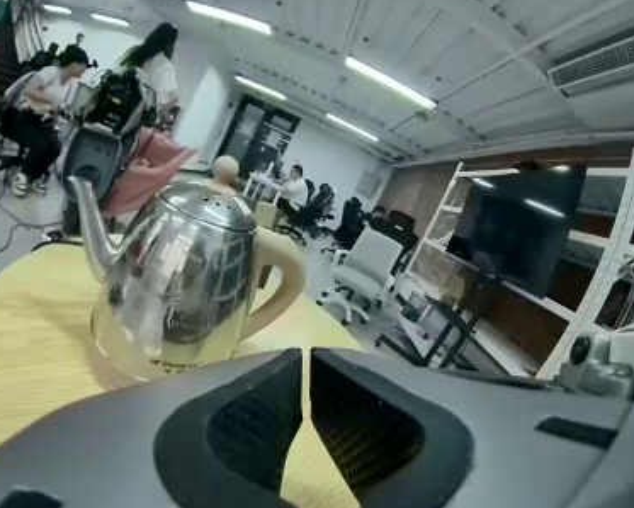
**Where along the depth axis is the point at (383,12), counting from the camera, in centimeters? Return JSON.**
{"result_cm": 189.4}

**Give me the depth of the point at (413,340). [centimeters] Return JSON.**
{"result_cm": 226.1}

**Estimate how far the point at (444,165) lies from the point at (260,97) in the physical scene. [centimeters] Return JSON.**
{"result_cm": 402.5}

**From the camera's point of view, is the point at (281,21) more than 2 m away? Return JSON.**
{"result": true}

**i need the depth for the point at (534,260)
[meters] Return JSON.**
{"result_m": 1.150}

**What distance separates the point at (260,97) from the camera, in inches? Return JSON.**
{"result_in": 190.0}

